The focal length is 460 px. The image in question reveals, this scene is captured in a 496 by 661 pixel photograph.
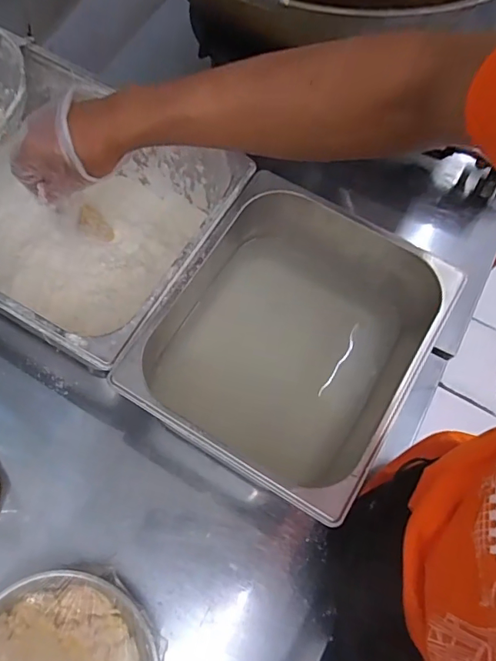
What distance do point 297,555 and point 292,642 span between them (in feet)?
0.311

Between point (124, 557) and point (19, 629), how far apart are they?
0.472 feet

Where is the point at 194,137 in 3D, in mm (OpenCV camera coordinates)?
(-56, -162, 430)

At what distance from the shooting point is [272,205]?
0.603 m

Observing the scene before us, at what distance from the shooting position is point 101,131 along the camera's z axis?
42.6cm

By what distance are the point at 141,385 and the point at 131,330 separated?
0.192 feet

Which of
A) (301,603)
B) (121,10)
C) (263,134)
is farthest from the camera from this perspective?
(121,10)

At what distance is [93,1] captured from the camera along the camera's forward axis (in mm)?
926

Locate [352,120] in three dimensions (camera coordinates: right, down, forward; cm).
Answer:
(6.8, -15.1, 39.8)

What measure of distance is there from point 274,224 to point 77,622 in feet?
1.709

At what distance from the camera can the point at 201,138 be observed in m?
0.431

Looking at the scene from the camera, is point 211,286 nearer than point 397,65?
No

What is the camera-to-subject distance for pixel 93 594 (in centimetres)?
42.1

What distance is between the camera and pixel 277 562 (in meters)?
0.524

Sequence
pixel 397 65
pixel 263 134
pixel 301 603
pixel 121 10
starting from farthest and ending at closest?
pixel 121 10 > pixel 301 603 > pixel 263 134 > pixel 397 65

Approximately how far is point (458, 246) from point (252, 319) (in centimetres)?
37.9

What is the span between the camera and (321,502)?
0.425 meters

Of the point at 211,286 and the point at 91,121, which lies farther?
the point at 211,286

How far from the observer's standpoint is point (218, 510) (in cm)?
54.0

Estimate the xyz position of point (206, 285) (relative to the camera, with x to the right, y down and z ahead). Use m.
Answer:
(-0.069, -0.053, 0.644)

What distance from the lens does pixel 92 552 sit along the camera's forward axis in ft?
1.653

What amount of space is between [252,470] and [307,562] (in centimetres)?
18.9

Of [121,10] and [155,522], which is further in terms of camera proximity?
[121,10]
